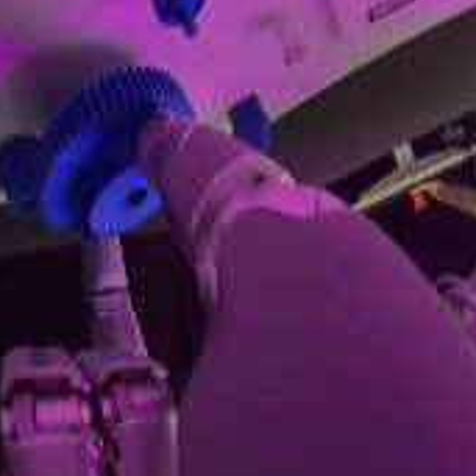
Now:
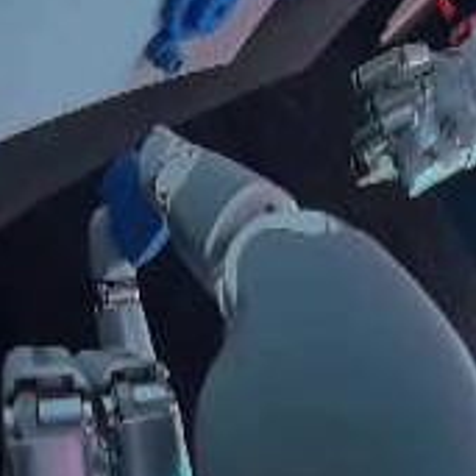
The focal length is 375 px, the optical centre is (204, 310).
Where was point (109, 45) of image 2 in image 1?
out of view
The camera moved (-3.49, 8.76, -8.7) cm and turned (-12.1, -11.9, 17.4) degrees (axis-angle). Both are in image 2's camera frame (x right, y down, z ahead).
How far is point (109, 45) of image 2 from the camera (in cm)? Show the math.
In image 1: out of view, so can't triangulate
Estimated depth ≈ 19.5 cm
